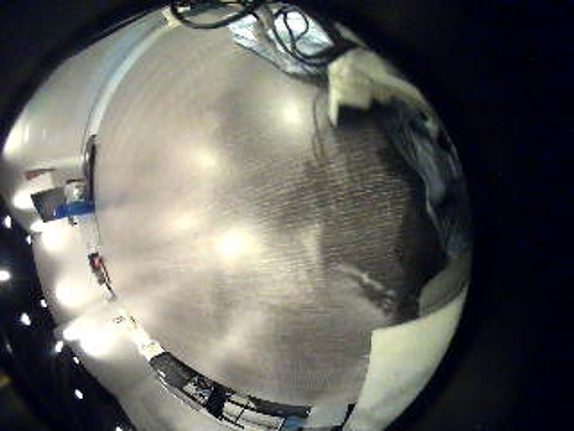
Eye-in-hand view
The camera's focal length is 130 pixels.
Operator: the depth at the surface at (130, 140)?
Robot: Approx. 154 millimeters.
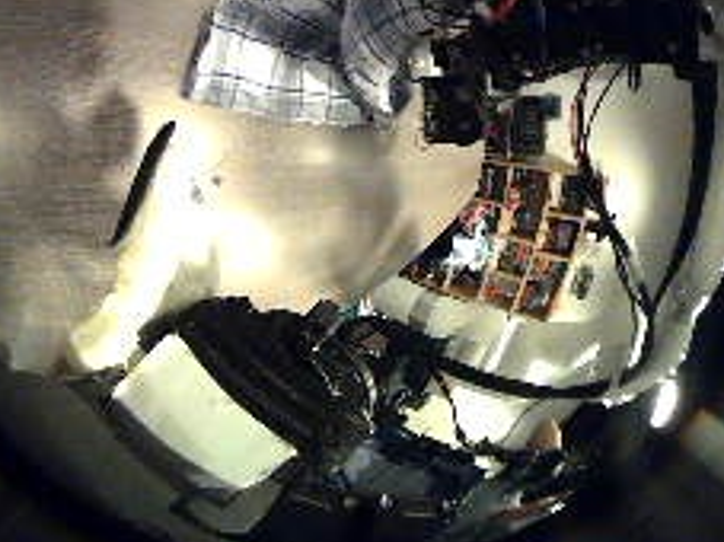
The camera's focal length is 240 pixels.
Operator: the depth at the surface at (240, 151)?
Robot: Approx. 161 millimeters.
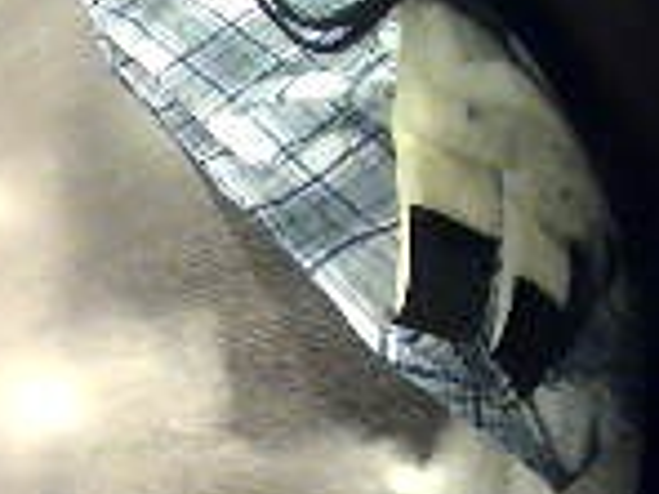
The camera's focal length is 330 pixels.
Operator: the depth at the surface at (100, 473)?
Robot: Approx. 110 millimeters.
